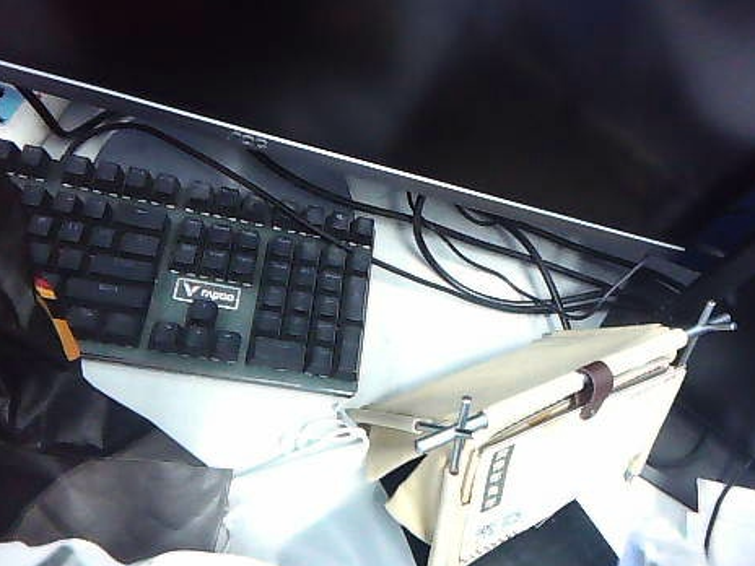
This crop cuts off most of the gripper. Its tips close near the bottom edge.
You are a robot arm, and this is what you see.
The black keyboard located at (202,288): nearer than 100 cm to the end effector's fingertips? yes
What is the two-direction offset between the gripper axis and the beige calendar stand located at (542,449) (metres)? right by 0.078 m / down by 0.253 m
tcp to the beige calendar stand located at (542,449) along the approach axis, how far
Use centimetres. 27.1 cm
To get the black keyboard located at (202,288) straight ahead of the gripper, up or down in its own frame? down
